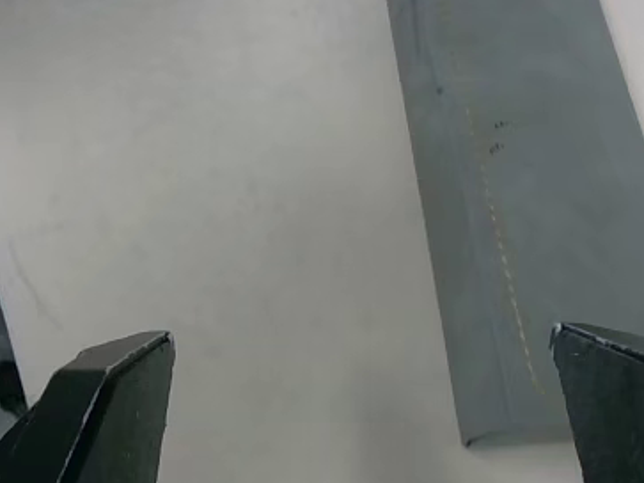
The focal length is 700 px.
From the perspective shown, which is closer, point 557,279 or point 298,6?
point 557,279

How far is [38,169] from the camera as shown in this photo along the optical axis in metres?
0.19

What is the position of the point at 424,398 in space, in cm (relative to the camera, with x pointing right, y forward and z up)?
(2.5, 17.2, -3.9)

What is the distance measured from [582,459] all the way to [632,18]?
0.577 feet

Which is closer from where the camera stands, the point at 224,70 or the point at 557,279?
the point at 557,279

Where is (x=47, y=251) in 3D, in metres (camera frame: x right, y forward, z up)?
(-0.074, 0.183, -0.003)

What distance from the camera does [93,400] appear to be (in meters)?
0.07

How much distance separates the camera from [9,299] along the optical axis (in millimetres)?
176

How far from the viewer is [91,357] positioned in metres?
0.09

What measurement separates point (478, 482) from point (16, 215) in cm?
13.8

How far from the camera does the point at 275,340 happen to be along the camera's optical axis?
0.18 meters

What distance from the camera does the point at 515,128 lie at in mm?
184

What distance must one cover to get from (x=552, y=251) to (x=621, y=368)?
0.09 metres

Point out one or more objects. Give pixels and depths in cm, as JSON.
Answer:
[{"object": "case", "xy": [529, 229], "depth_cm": 17.0}]

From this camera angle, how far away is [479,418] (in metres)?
0.16

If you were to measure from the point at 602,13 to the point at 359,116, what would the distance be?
0.07 meters

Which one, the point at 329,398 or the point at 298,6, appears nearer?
the point at 329,398

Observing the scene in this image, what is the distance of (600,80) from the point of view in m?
0.19
